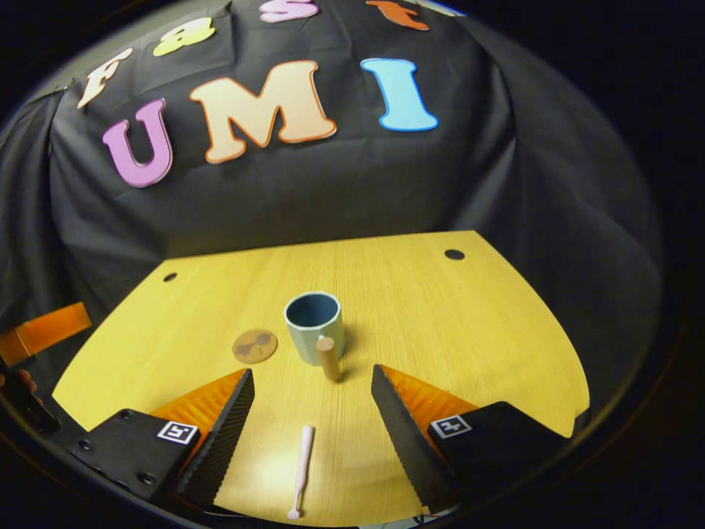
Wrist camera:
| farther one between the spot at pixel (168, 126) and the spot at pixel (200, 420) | The spot at pixel (168, 126). |
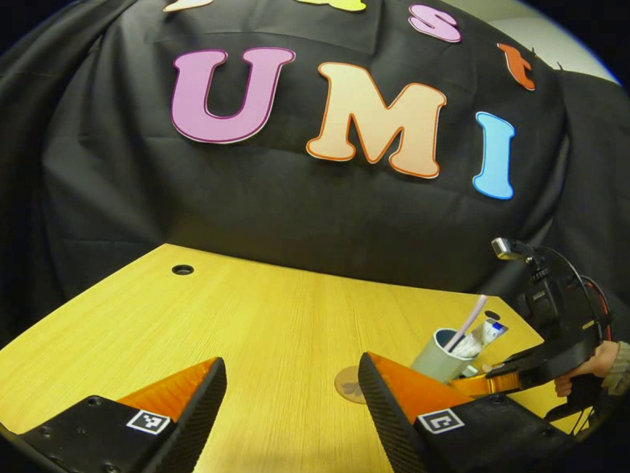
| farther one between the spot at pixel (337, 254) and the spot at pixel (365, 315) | The spot at pixel (337, 254). |
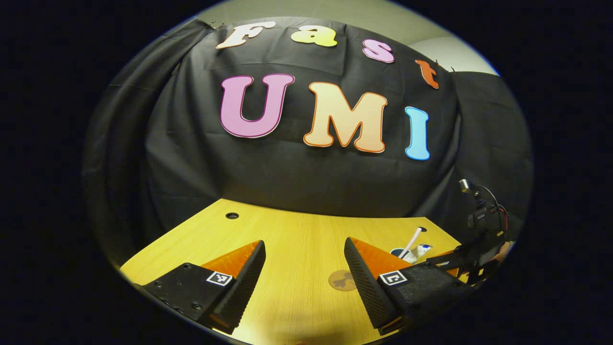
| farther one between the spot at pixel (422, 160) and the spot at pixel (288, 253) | The spot at pixel (422, 160). |
